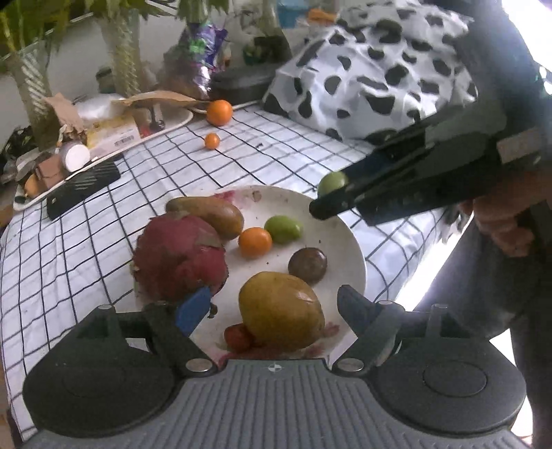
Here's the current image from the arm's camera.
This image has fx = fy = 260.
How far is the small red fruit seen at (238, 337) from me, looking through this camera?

17.5 centimetres

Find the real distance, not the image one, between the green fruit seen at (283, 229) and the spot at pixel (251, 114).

35.5 centimetres

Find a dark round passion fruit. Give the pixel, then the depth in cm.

(307, 264), 21.5 centimetres

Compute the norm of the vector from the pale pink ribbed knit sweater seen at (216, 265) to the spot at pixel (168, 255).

There isn't a pale pink ribbed knit sweater in this view.

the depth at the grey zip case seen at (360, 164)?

I don't see a grey zip case.

